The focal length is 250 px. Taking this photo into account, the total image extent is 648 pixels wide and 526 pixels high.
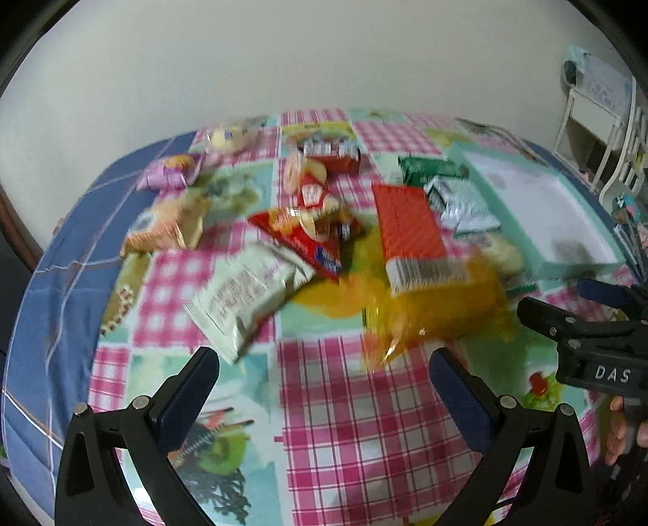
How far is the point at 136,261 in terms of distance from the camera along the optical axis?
0.200m

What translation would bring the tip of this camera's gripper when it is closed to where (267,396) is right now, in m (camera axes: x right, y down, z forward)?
(-0.032, 0.035, 0.003)

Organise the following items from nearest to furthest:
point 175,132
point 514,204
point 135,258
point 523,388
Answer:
point 523,388 → point 135,258 → point 514,204 → point 175,132

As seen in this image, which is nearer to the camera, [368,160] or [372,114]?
[368,160]

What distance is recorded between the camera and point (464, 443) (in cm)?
10.7

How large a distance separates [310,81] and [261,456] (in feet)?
1.855

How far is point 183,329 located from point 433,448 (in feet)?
0.603

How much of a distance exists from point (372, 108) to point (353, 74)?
8.7 cm

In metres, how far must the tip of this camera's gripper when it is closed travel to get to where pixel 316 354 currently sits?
0.024

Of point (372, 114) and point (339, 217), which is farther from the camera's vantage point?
point (372, 114)

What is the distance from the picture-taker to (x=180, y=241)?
17.3 cm

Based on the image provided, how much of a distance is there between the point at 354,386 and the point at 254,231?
15.5 cm

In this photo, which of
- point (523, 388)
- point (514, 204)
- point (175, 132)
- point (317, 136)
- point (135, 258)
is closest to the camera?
point (523, 388)

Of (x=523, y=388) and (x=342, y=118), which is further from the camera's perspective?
(x=342, y=118)

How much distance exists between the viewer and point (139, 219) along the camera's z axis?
186 millimetres

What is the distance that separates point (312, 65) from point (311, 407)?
21.54 inches

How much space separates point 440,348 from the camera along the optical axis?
0.098m

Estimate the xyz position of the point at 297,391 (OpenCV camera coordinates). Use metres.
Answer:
(-0.015, 0.067, 0.136)

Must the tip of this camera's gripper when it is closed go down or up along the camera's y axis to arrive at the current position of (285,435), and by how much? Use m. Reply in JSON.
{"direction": "down", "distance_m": 0.054}

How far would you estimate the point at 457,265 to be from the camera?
0.132m

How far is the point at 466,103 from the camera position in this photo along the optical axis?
1.367 feet

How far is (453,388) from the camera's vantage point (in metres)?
0.080

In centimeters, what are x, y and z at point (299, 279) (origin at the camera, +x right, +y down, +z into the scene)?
(-1.5, 0.1, 16.4)

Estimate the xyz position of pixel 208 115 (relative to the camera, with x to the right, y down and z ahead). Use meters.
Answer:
(-0.242, -0.347, 0.402)

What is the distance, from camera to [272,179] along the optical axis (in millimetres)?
269

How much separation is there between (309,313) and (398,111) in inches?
19.03

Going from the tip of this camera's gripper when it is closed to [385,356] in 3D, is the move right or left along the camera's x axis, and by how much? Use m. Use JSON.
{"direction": "right", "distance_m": 0.033}
